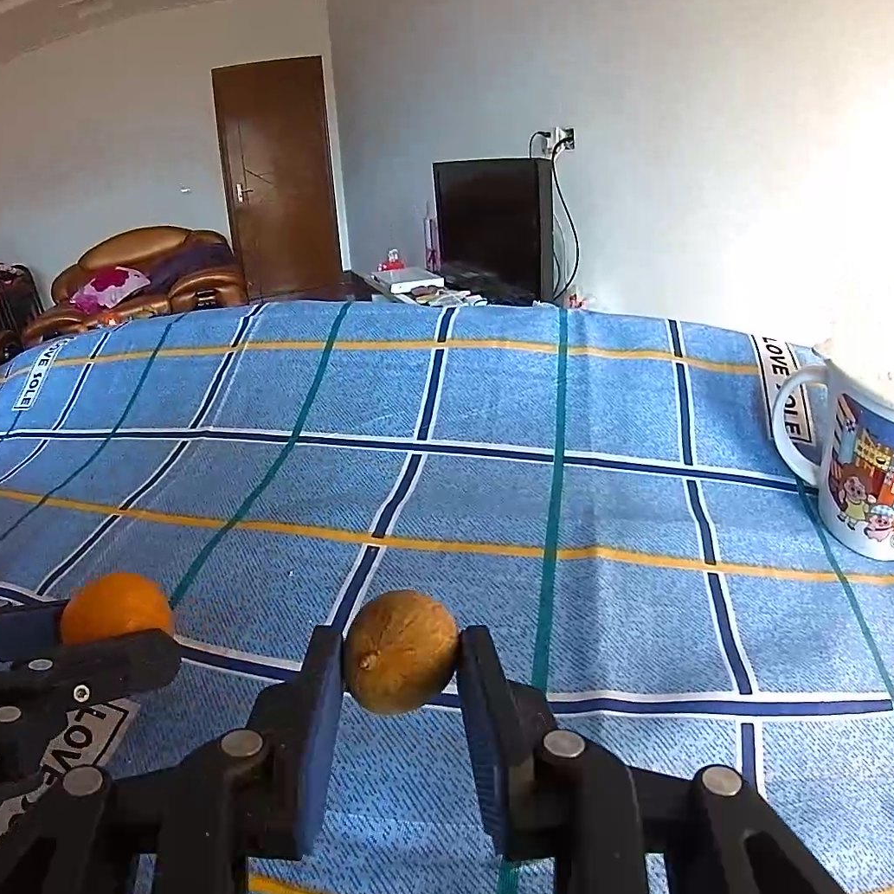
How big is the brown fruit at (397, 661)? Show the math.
True size ≈ 2.8 cm
Edges: (387, 714), (412, 591)
Size in pixels = √((412 - 387)² + (714 - 591)²) = 126 px
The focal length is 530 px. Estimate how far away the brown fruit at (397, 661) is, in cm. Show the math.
Depth = focal length · true size / size in pixels = 530 · 2.8 / 126 = 11.8 cm
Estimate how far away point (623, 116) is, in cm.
103.3
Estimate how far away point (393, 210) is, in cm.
290.8
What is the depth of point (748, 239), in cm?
85.5
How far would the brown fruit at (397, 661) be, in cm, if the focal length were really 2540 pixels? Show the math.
Depth = focal length · true size / size in pixels = 2540 · 2.8 / 126 = 56.4 cm
